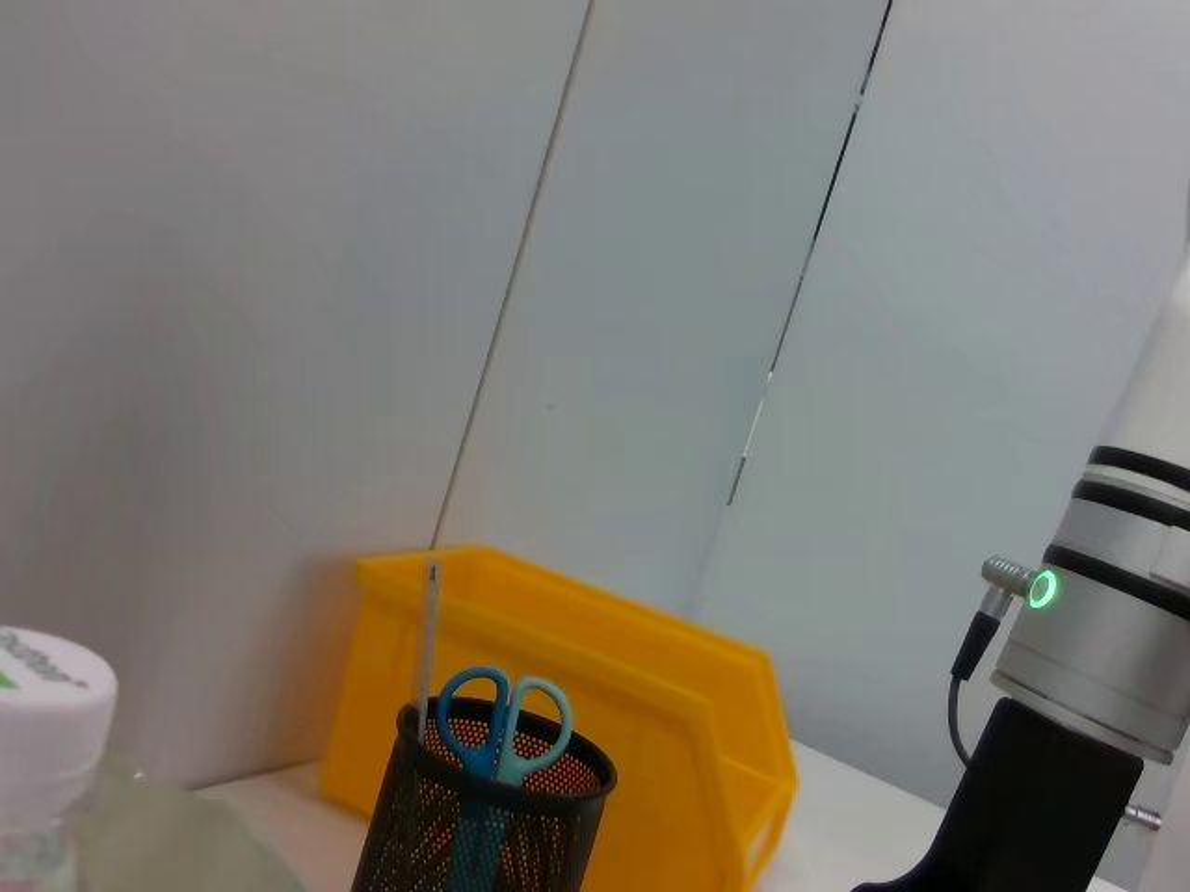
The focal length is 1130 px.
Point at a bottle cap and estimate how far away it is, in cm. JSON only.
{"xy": [43, 692], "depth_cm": 16.2}
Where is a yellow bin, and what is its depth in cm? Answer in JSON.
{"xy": [614, 699], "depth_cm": 49.5}
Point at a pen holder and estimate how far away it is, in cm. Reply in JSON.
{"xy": [488, 818], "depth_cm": 37.2}
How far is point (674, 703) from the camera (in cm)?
48.3
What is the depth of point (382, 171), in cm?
50.7
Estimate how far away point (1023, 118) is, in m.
0.89
